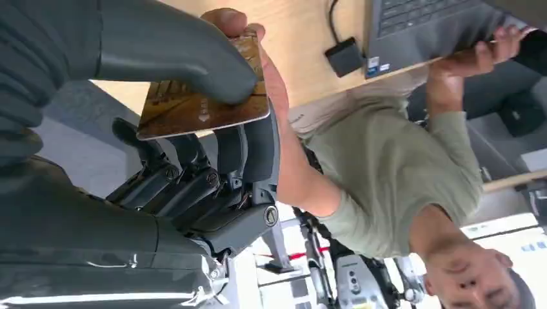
Operator: Give me the depth of pixel 464,185. (in inches) Just the number.
Robot: 26.2
Operator: Estimate the distance between the camera and pixel 375,237. (in inches) Just the number.
Robot: 25.7
Operator: Tell me how far into the scene pixel 395,168 sits, measured from the camera. (in inches) Just the number.
Robot: 26.9
Operator: Need depth of pixel 451,206 from the camera. (in inches) Just the number.
Robot: 25.5
